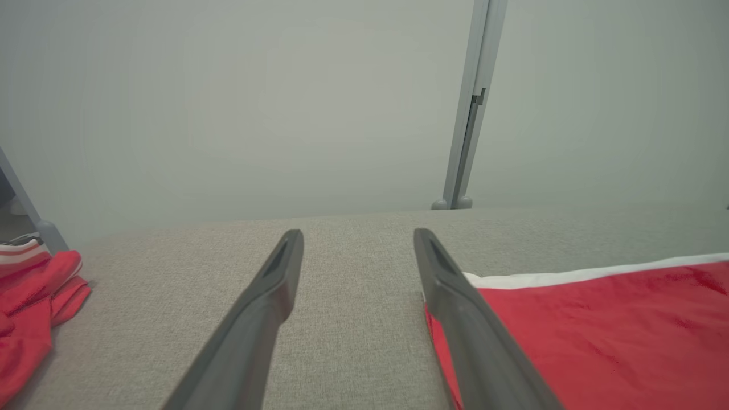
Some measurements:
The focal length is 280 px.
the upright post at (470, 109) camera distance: 63 cm
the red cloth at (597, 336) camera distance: 19 cm
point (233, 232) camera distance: 36 cm
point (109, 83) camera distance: 50 cm
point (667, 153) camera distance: 73 cm
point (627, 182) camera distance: 77 cm
